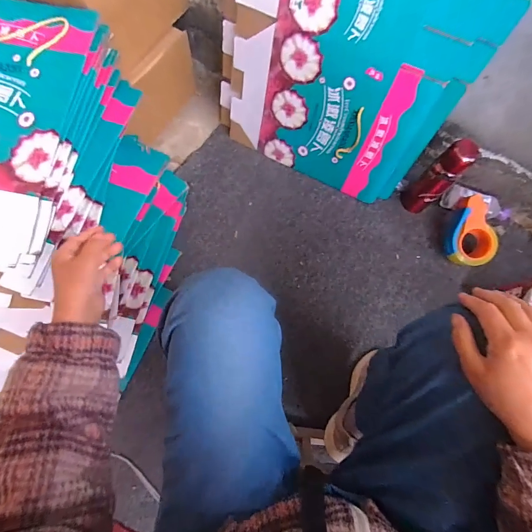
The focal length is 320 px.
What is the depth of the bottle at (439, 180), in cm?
78.2
